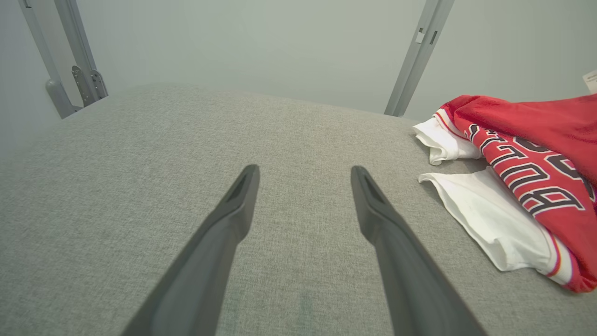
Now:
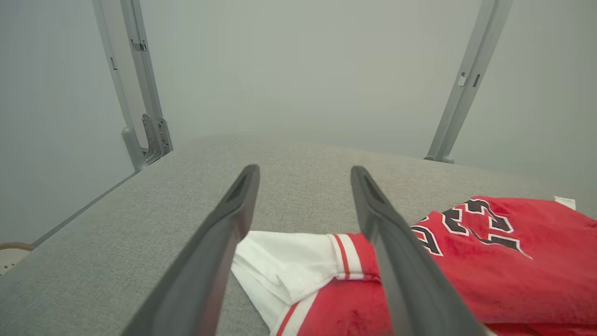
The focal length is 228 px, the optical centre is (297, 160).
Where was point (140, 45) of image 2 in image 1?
out of view
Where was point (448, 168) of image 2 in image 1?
[399, 120]
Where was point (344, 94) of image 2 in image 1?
[303, 47]
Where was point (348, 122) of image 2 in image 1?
[307, 78]
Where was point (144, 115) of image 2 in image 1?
[74, 68]
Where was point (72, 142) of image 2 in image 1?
out of view
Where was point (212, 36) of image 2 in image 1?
out of view
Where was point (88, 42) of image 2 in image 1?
out of view
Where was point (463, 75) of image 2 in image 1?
[421, 31]
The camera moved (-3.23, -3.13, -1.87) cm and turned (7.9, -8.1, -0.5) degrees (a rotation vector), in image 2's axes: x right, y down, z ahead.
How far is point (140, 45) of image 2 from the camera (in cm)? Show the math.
Match in image 1: out of view, so can't triangulate
Estimated depth ≈ 72.5 cm
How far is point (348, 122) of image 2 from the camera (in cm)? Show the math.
Match in image 1: (307, 78)
Lens distortion: small
With the camera's turn undone = (307, 78) rotated by (-7.9, 8.1, 0.5) degrees = (339, 111)
Disparity in y = 111 - 122 = -11 px
Pixels from centre = 111 - 160 = -49 px
Depth = (focal length · move down - pixels from centre · move ahead) / disparity = (228 · (-3.13) - (-49) · (-1.87)) / (-11) = (-713.64 - 91.63) / (-11) = -805.27 / (-11) = 73.2 cm
